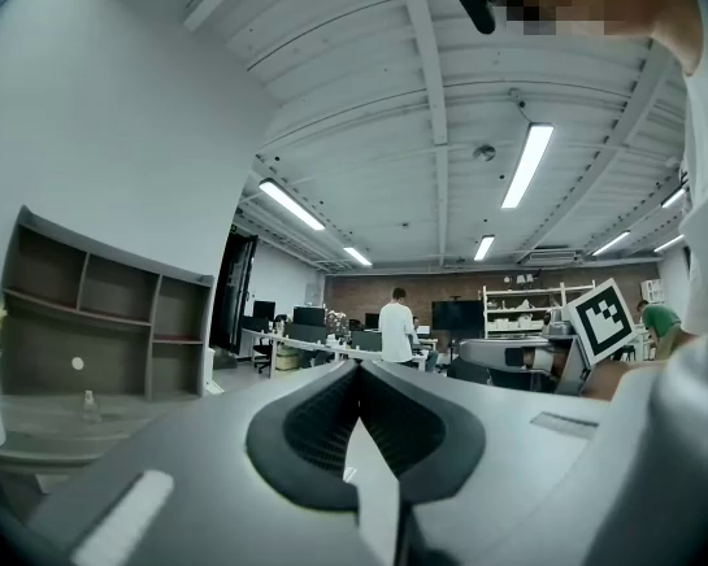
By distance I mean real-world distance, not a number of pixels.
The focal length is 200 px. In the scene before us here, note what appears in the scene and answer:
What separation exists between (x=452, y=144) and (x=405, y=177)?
2.701ft

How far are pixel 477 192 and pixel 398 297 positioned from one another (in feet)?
5.976

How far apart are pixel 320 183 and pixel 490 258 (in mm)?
4530

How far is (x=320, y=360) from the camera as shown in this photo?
3.143 meters

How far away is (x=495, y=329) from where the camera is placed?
3823 mm

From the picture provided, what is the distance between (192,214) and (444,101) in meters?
1.990

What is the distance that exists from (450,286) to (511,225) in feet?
7.173

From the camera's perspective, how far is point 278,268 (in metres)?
4.691

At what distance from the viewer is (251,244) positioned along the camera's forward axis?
11.562ft

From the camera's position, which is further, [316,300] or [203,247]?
[316,300]

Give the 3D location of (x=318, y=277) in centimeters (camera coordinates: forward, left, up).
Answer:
(563.0, 102.1, 16.4)

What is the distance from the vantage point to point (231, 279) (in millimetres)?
3523

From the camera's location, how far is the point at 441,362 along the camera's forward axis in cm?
433.8

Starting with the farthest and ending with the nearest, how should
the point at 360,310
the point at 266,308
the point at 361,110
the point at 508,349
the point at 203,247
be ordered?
the point at 360,310 → the point at 266,308 → the point at 361,110 → the point at 203,247 → the point at 508,349

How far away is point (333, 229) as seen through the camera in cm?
369.3

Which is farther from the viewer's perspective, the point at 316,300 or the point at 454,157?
the point at 316,300

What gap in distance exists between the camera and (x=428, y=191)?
2.395 meters

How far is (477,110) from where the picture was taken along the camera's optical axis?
3.703 ft

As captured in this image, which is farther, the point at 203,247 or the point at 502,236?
the point at 502,236

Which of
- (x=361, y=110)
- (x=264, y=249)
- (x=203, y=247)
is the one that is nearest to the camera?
(x=203, y=247)

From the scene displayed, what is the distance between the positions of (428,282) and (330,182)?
3658 millimetres

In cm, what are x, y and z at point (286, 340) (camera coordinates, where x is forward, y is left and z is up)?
(304.5, 108.6, -94.7)

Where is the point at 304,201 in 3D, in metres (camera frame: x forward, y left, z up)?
(2.856, 0.782, 1.269)
